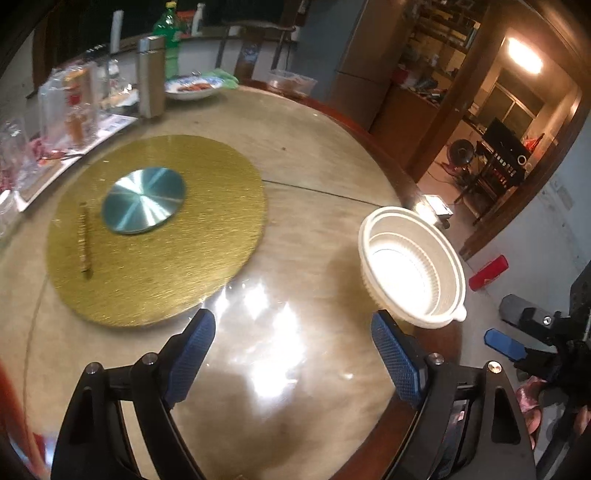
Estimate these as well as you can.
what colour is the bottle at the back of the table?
the bottle is green.
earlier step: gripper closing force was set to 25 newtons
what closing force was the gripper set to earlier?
25 newtons
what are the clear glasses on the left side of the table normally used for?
they're normally used for drinking.
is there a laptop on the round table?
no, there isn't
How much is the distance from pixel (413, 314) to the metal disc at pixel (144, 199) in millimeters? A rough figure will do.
319 millimeters
